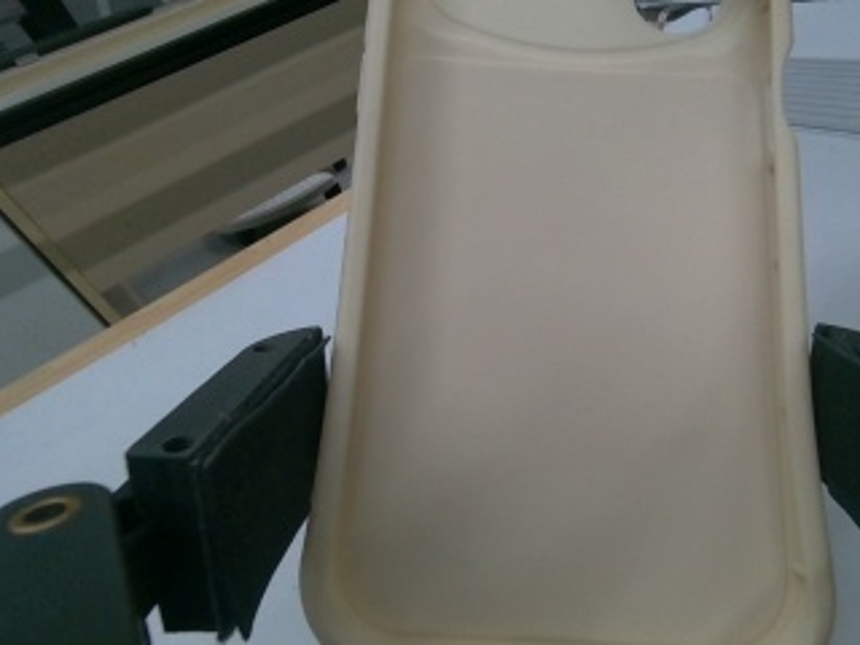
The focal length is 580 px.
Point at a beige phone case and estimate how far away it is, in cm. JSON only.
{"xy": [571, 498], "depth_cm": 9.2}
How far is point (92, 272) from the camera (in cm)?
124.7
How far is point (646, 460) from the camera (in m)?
0.093
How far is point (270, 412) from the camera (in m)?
0.075
